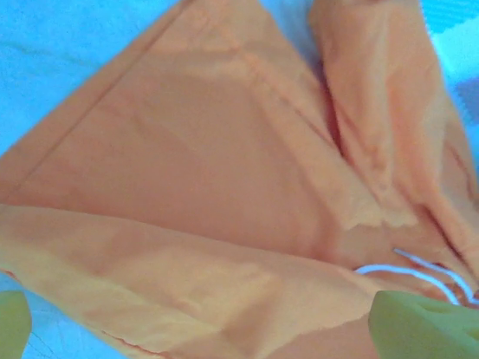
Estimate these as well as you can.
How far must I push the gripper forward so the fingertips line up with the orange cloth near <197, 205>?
12.9 centimetres
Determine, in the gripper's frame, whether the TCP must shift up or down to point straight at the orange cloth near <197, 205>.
down
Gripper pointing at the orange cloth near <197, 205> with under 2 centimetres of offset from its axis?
no
